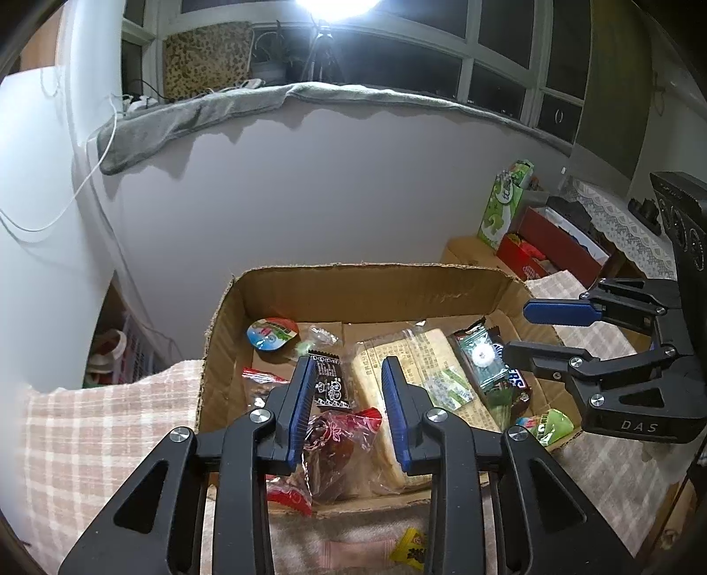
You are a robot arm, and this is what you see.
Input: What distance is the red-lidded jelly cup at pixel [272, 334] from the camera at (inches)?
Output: Approximately 8.2 inches.
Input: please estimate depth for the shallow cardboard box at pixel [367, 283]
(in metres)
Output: Approximately 0.228 metres.
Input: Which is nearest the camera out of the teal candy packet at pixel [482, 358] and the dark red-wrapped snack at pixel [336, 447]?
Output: The dark red-wrapped snack.
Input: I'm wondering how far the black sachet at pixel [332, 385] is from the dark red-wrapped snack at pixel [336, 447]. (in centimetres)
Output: Approximately 5.9 centimetres.
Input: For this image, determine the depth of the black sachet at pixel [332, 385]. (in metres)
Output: Approximately 0.184 metres.
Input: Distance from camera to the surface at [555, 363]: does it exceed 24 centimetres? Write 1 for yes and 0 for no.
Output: 0
